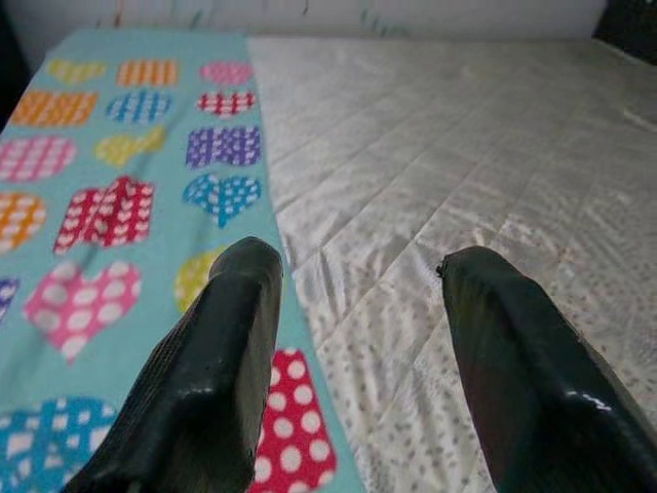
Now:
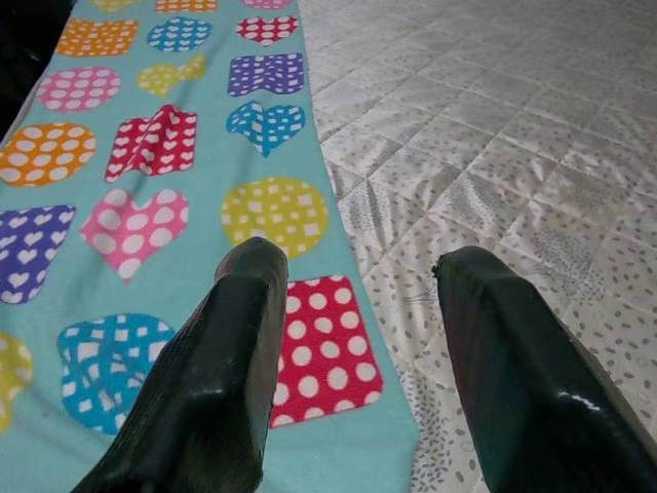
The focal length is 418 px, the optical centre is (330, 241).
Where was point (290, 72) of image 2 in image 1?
[247, 145]
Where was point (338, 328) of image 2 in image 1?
[291, 404]
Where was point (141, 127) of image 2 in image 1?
[95, 198]
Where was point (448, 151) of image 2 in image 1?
[396, 221]
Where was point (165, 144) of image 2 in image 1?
[120, 215]
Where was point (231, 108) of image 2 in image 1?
[188, 179]
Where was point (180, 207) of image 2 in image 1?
[132, 281]
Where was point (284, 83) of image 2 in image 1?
[241, 156]
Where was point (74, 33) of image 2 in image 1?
[31, 104]
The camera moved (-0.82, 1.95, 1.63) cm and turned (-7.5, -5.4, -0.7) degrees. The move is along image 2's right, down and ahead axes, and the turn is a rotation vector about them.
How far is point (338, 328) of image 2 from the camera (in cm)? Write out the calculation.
In image 1: (291, 404)
Lens distortion: small
Without the rotation = (291, 404) rotated by (7.5, 5.4, 0.7) degrees = (330, 343)
Disparity in y = 343 - 328 = 15 px
Pixels from centre = 343 - 241 = 102 px
Depth = (focal length * move down - pixels from centre * move ahead) / disparity = (418 * 1.95 - 102 * 1.63) / 15 = (815.1 - 166.26) / 15 = 648.84 / 15 = 43.3 cm
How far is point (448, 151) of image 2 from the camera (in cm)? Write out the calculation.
In image 1: (396, 221)
Lens distortion: small
Without the rotation = (396, 221) rotated by (7.5, 5.4, 0.7) degrees = (439, 166)
Disparity in y = 166 - 151 = 15 px
Pixels from centre = 166 - 241 = -75 px
Depth = (focal length * move down - pixels from centre * move ahead) / disparity = (418 * 1.95 - (-75) * 1.63) / 15 = (815.1 - (-122.25)) / 15 = 937.35 / 15 = 62.5 cm
